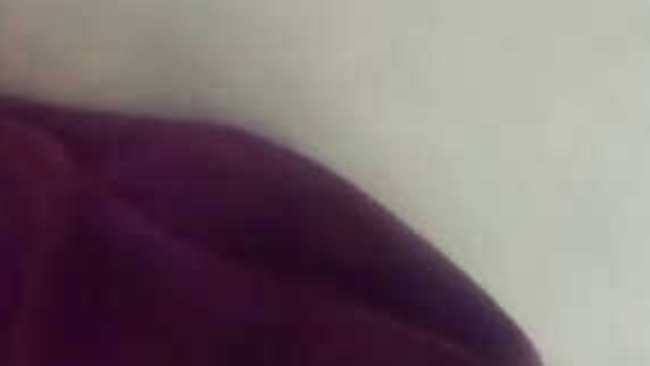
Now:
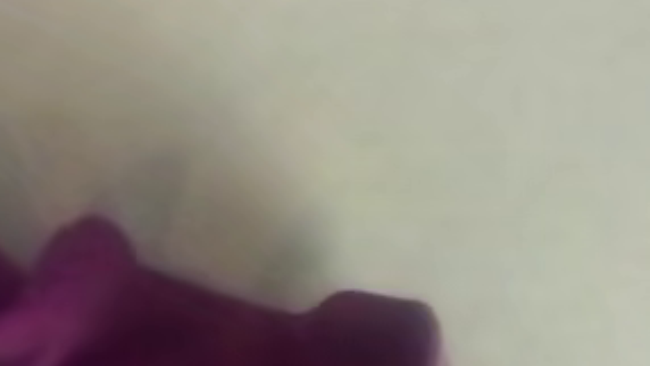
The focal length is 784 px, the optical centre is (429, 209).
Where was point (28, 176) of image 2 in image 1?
out of view
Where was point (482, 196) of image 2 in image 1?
out of view
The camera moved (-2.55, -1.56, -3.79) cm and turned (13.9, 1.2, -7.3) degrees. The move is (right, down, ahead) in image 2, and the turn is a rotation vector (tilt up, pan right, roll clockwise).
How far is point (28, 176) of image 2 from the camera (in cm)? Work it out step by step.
Match in image 1: out of view, so can't triangulate
Depth ≈ 18.1 cm
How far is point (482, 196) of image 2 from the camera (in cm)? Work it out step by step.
Match in image 1: out of view, so can't triangulate
Depth ≈ 20.0 cm
